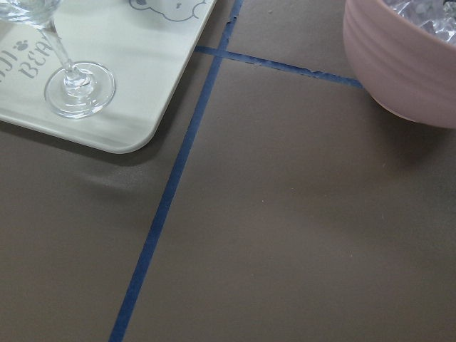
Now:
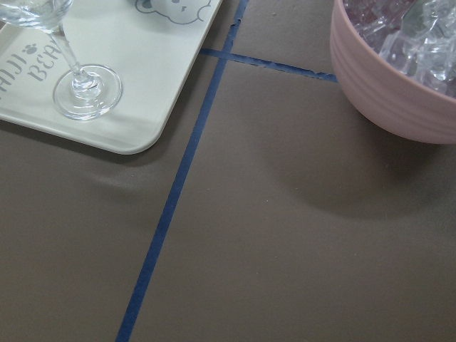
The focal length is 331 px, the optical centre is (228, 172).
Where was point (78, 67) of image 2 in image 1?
[70, 64]
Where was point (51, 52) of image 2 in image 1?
[43, 48]
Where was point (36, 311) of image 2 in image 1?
[27, 313]
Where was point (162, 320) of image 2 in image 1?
[156, 323]
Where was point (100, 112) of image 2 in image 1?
[92, 111]
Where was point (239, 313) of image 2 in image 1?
[233, 315]
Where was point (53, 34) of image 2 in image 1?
[44, 30]
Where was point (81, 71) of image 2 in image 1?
[73, 68]
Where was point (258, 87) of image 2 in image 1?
[254, 85]
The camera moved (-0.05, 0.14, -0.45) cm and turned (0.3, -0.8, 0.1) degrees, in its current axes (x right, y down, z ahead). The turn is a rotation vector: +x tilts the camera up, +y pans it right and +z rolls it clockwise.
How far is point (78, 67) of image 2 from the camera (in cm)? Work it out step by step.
Match in image 1: (70, 64)
Lens distortion: small
Without the rotation = (70, 64) rotated by (-0.3, 0.8, -0.1) degrees = (76, 67)
Shift in x = 76 - 78 = -2 px, too small to triangulate
Estimated depth ≈ 32.5 cm
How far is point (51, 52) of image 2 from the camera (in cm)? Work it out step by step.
Match in image 1: (43, 48)
Lens distortion: small
Without the rotation = (43, 48) rotated by (-0.3, 0.8, -0.1) degrees = (49, 51)
Shift in x = 49 - 51 = -2 px, too small to triangulate
Estimated depth ≈ 36.8 cm
